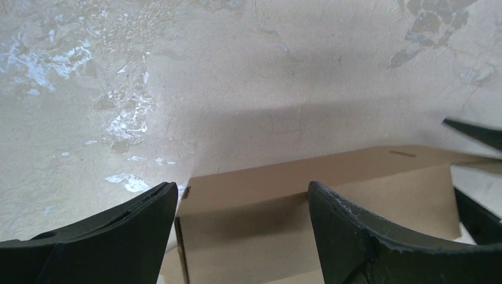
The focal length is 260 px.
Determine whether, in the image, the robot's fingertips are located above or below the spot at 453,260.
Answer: In the image, the robot's fingertips are above the spot at 453,260.
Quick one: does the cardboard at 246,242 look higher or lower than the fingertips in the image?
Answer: The cardboard at 246,242 is lower in the image.
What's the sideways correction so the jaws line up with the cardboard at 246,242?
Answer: Should be 0.3 centimetres to the right.
